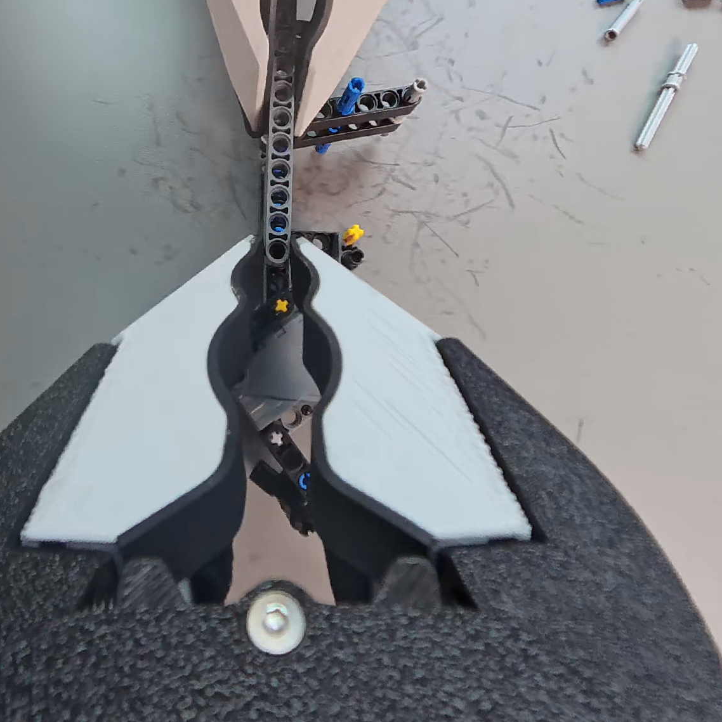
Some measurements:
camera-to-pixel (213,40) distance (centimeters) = 18.8
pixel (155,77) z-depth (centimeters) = 18.3
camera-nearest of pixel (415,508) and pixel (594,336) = pixel (415,508)
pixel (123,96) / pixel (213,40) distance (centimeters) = 4.4
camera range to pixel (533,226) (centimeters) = 22.7
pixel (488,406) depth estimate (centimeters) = 8.8
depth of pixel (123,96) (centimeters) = 17.9
